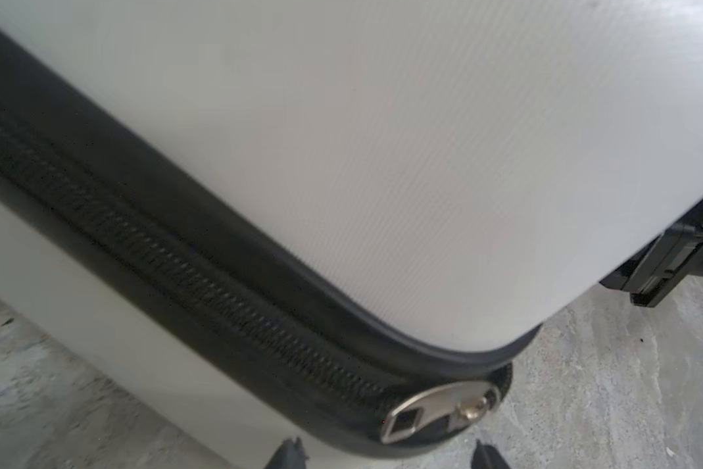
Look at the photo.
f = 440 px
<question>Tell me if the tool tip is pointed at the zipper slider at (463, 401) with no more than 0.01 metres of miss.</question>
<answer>No</answer>
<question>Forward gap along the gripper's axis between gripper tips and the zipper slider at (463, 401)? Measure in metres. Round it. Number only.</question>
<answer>0.02</answer>
